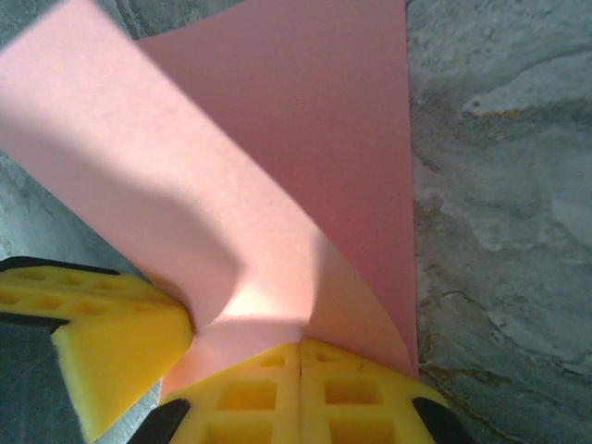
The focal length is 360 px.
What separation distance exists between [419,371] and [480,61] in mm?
59

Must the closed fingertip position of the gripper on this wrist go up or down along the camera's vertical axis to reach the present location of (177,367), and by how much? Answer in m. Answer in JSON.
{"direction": "down", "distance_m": 0.021}

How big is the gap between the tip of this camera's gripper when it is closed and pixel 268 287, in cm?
2.0

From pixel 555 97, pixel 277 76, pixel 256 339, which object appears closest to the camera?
pixel 555 97

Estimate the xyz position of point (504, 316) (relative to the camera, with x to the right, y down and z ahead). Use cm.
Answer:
(3.6, 1.6, 6.1)

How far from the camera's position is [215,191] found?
0.313 ft

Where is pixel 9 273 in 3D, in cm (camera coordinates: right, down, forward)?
(-9.7, 1.7, 12.1)

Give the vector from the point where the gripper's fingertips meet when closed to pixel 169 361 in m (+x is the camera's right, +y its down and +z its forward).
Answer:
(-0.043, 0.010, 0.024)

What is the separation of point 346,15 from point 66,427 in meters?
0.121

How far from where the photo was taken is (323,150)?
74 mm

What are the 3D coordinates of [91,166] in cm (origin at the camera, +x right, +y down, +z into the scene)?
(-8.1, -2.2, 14.1)

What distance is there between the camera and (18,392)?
0.093 metres

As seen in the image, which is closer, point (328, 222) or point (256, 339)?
point (328, 222)

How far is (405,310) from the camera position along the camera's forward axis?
0.238ft

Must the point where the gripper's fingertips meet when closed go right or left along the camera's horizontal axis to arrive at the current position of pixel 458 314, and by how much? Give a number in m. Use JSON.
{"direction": "right", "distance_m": 0.029}

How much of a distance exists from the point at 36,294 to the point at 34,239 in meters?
0.137

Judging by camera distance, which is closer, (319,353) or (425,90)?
(425,90)

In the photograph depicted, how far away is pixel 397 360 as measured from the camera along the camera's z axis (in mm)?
77

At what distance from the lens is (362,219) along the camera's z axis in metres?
0.073

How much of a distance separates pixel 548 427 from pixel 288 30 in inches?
3.42

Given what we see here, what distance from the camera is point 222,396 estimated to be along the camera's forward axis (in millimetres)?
67

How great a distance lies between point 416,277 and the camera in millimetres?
70

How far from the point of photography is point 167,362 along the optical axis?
116 millimetres

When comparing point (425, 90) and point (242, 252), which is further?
point (242, 252)

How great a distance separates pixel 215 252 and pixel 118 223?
0.060m

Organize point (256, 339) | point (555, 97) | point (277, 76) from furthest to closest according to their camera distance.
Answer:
point (256, 339) → point (277, 76) → point (555, 97)

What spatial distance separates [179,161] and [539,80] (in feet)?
0.277
